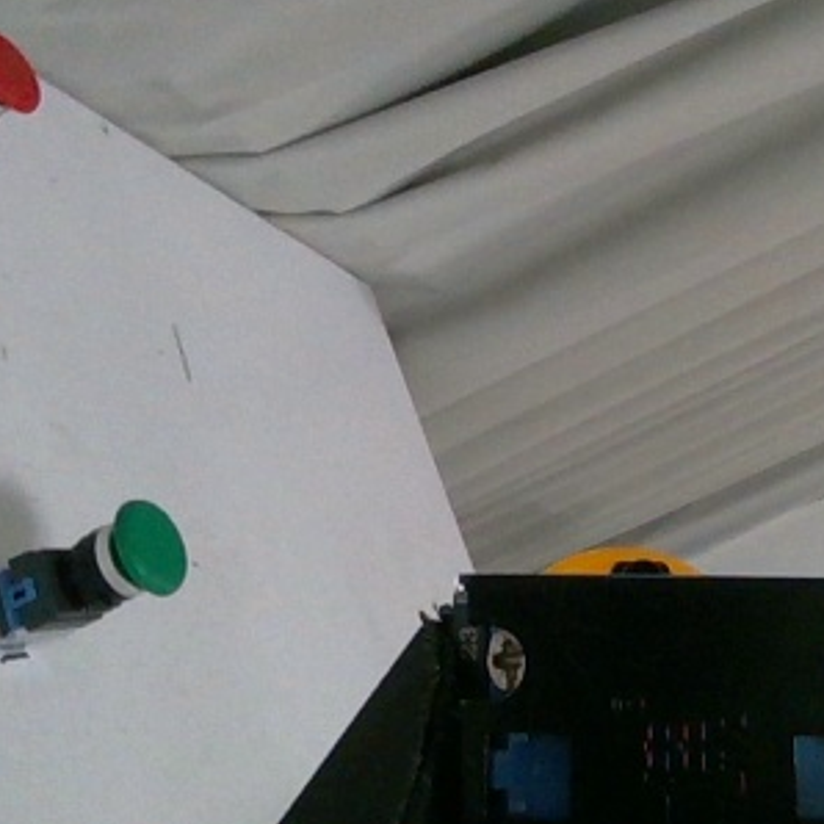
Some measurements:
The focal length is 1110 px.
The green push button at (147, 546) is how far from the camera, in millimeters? 407 mm.
